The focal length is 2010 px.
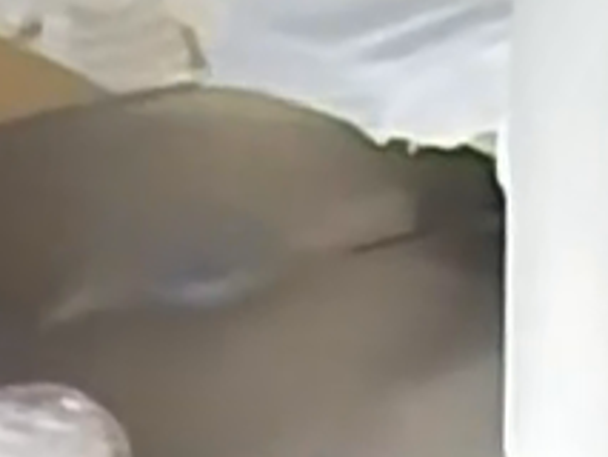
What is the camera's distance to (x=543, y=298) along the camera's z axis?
70.3 centimetres

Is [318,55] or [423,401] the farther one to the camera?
[423,401]

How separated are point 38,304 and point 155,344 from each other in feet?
0.188

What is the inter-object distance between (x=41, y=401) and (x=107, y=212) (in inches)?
5.37

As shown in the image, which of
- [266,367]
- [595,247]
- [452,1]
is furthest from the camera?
[266,367]

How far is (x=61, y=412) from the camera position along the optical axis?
0.703 meters

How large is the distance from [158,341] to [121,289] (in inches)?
1.24

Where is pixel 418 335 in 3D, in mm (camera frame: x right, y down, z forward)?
(52, 48, 910)

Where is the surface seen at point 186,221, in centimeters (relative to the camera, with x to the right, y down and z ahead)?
(-5.0, -0.3, 85.4)

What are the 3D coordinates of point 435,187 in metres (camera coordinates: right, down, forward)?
(0.055, -0.017, 0.840)

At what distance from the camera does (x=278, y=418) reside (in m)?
0.907

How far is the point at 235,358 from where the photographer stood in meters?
0.876

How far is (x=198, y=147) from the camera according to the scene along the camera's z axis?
845 millimetres

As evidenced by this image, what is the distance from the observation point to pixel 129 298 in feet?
2.763

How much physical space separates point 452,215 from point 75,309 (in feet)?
0.535

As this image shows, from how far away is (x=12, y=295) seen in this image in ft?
2.716

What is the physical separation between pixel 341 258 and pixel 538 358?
0.650 feet

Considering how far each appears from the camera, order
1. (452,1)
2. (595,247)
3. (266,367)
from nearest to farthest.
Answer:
(595,247)
(452,1)
(266,367)

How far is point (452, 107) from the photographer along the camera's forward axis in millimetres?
771

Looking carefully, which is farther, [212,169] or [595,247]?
[212,169]

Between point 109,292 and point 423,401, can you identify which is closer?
point 109,292

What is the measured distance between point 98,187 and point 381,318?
0.545 ft

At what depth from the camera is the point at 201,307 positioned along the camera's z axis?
866 millimetres
